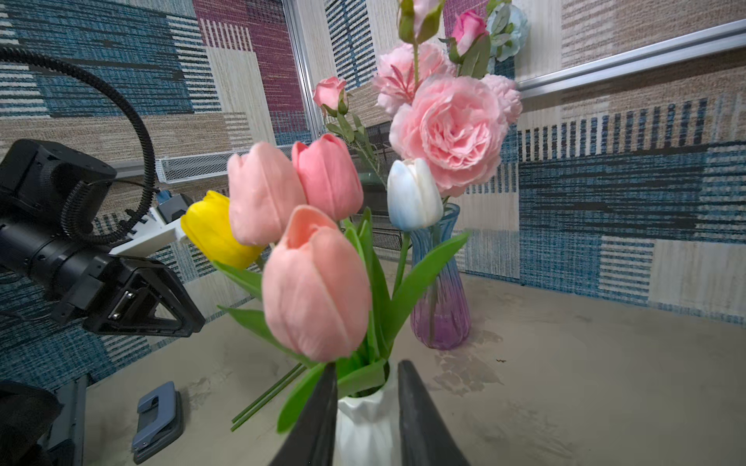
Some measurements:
If I tell someone to run a cable straight from the camera to one object, which needs more cable, the bloom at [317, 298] or the light pink tulip at [322, 162]?
the light pink tulip
Suppose something hits the light pink tulip at [322, 162] on the side next to the yellow tulip at [206, 224]. Does the light pink tulip at [322, 162] move right or left in the image?
right
Put a dot at the midpoint of the light pink tulip at [322, 162] and the yellow tulip at [206, 224]: is the light pink tulip at [322, 162] to the dot's left or right?
right
In a top-to-bottom list of what's in the photo, would the bloom be placed ahead of the light pink tulip at [322, 162]?
no
If a robot cleared objects in order of distance from the camera, farthest first, would the bloom be cleared before the yellow tulip at [206, 224]?
no
Going from the bottom of the image toward the top, which do you get to later: the bloom or the light pink tulip at [322, 162]?
the light pink tulip
